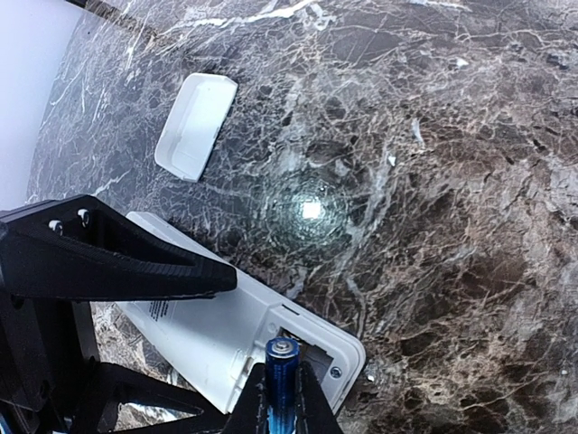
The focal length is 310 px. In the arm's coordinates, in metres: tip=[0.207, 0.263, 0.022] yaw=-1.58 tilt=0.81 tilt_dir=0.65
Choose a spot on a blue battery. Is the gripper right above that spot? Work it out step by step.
Blue battery: pixel (282, 354)
Spot straight below the gripper: (281, 375)
Error right in the picture ≈ 0.006 m
Error up in the picture ≈ 0.010 m
Picture right, in the arm's axes = (cos(yaw), sin(yaw)) = (cos(-1.58), sin(-1.58)) = (-0.009, -1.000)
Picture up, in the arm's axes = (-sin(yaw), cos(yaw)) = (1.000, -0.009)
Move = error right * picture right + error up * picture up = 0.006 * (-0.009, -1.000) + 0.010 * (1.000, -0.009) = (0.010, -0.006) m
Goal = tip + move = (0.207, 0.263) + (0.010, -0.006) = (0.217, 0.257) m
Distance to move = sqrt(0.010^2 + (-0.006)^2) = 0.012 m
Lined up (within 0.02 m)? 0.012 < 0.02, so yes
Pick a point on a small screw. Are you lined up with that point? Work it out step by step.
Small screw: pixel (83, 212)
Spot straight below the gripper: (281, 375)
Error right in the picture ≈ -0.069 m
Error up in the picture ≈ 0.055 m
Picture right, in the arm's axes = (cos(yaw), sin(yaw)) = (cos(-1.58), sin(-1.58)) = (-0.009, -1.000)
Picture up, in the arm's axes = (-sin(yaw), cos(yaw)) = (1.000, -0.009)
Move = error right * picture right + error up * picture up = -0.069 * (-0.009, -1.000) + 0.055 * (1.000, -0.009) = (0.056, 0.069) m
Goal = tip + move = (0.207, 0.263) + (0.056, 0.069) = (0.263, 0.332) m
Distance to move = sqrt(0.056^2 + 0.069^2) = 0.089 m
Lined up (within 0.02 m)? 0.089 >= 0.02, so no
